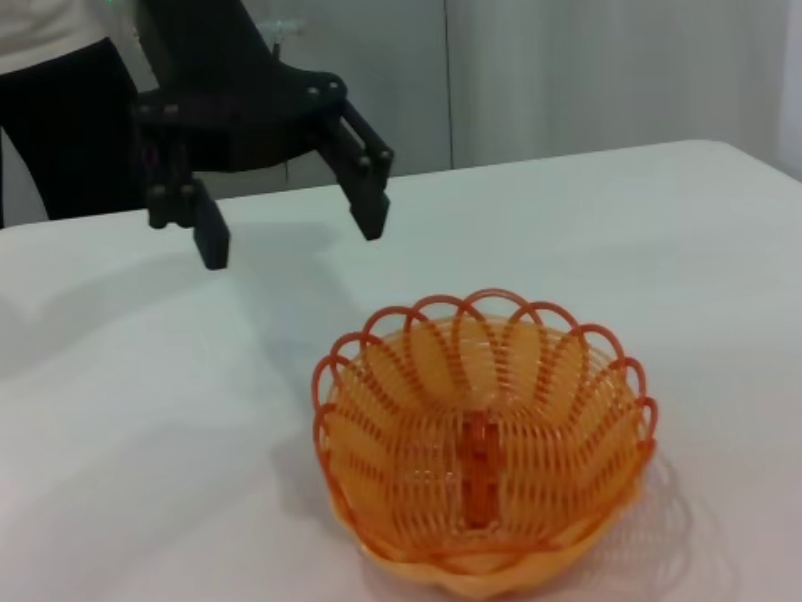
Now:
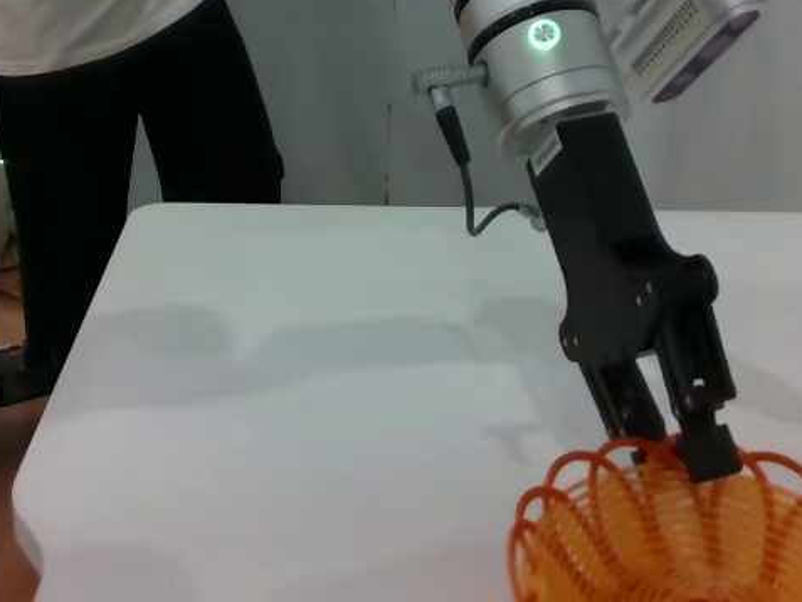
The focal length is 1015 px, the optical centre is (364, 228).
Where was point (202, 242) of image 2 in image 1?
[55, 262]
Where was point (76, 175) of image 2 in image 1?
out of view
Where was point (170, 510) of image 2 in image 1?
[16, 564]
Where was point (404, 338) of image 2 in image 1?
[263, 335]
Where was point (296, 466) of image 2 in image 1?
[149, 493]
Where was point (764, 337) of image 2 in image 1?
[618, 275]
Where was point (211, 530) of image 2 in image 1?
[58, 579]
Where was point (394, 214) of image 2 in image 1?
[255, 200]
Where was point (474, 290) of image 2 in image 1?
[336, 270]
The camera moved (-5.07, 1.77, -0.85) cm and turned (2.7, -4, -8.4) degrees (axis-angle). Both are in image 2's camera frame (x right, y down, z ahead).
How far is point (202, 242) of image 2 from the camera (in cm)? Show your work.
Same point in image 1: (55, 262)
Lens distortion: small
Corrected for the turn = (55, 262) rotated by (-2.7, 4, 8.4) degrees = (125, 269)
Disparity in x = 125 - 202 = -77 px
Pixels from centre = 125 - 364 = -239 px
Depth = (focal length * move right - pixels from centre * move ahead) / disparity = (1015 * (-5.07) - (-239) * (-0.85)) / (-77) = (-5146.05 - 203.15) / (-77) = -5349.2 / (-77) = 69.5 cm
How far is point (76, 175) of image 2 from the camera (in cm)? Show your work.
Same point in image 1: out of view, so can't triangulate
Depth by eye ≈ 129.2 cm
